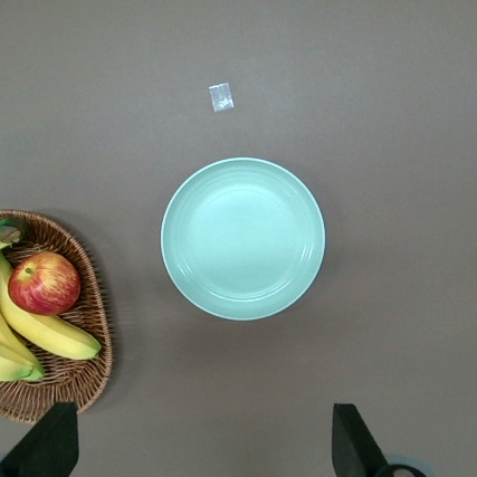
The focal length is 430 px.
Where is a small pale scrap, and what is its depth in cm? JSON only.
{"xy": [221, 96], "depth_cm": 51.3}
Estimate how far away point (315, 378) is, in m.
0.573
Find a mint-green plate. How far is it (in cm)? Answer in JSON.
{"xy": [244, 227], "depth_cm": 53.5}
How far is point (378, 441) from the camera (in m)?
0.587
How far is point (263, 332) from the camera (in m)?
0.563
